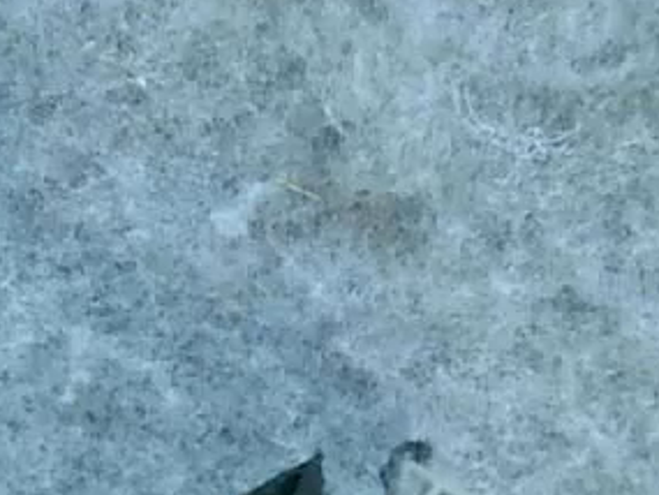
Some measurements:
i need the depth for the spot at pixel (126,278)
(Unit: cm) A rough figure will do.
It's about 14 cm away.

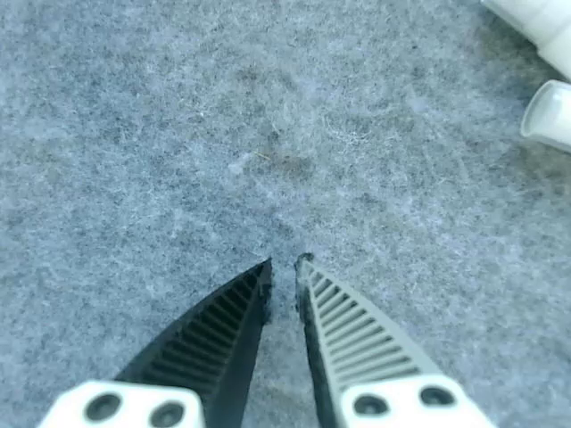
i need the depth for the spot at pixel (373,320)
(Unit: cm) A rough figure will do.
It's about 10 cm away.

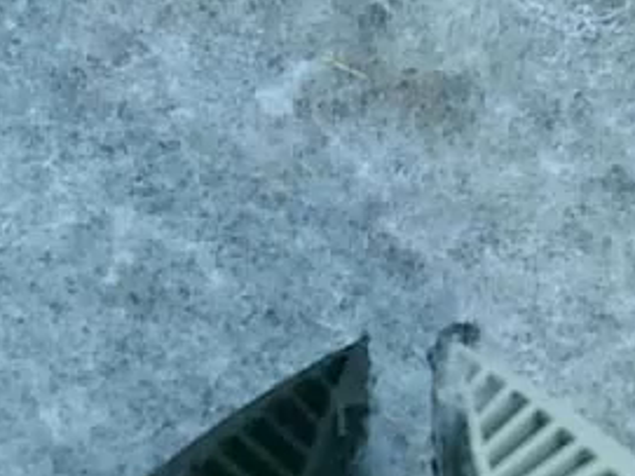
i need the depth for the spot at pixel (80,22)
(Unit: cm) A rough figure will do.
It's about 14 cm away.

